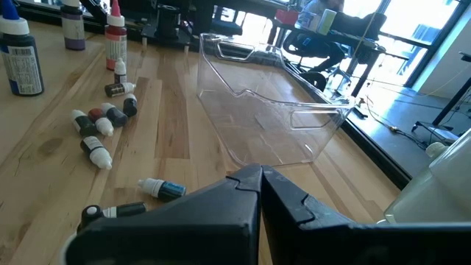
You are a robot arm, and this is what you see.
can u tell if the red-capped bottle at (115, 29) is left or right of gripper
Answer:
Looks like left.
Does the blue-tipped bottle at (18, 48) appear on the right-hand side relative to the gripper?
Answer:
No.
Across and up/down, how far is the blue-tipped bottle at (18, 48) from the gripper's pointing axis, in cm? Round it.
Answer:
It's 28 cm to the left and 5 cm up.
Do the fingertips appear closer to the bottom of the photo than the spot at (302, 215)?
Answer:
No.
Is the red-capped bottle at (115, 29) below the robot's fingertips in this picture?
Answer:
No.
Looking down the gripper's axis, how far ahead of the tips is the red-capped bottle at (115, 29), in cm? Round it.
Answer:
Around 35 cm to go.
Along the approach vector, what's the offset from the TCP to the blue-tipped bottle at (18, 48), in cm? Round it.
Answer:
Something like 21 cm.
